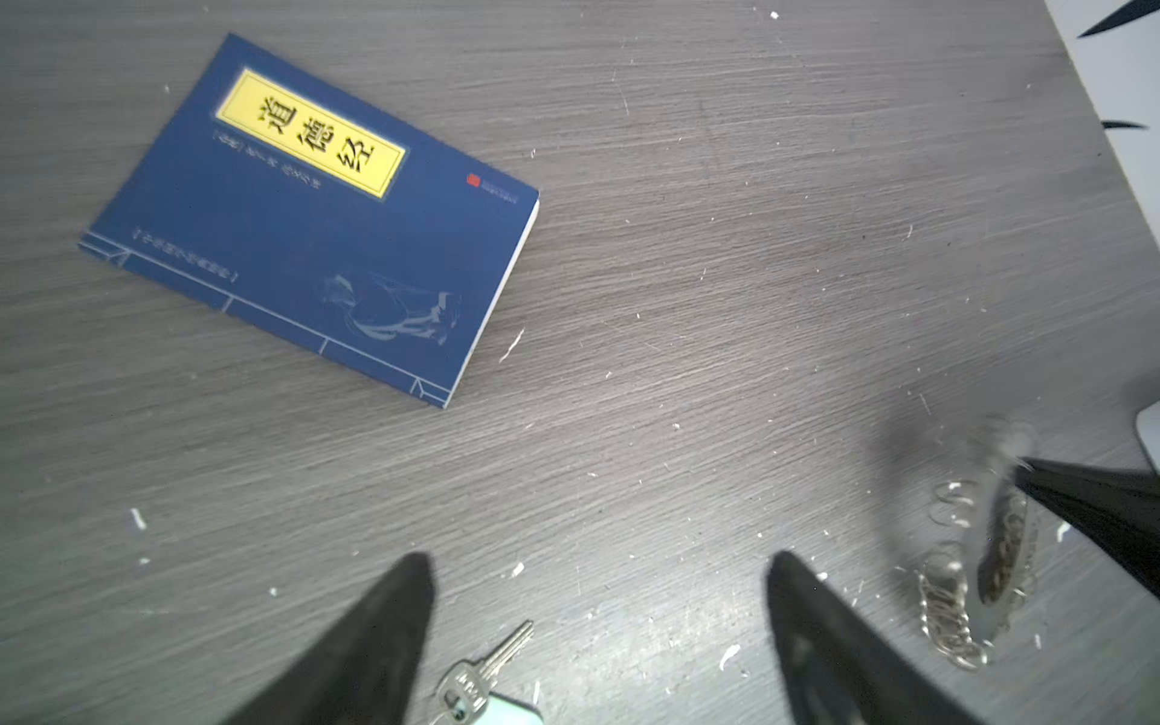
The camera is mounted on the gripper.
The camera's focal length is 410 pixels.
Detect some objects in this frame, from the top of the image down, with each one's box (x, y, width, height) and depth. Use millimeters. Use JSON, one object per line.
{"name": "blue book", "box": [80, 35, 458, 372], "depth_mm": 216}
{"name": "silver key", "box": [432, 620, 101, 105], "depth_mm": 203}

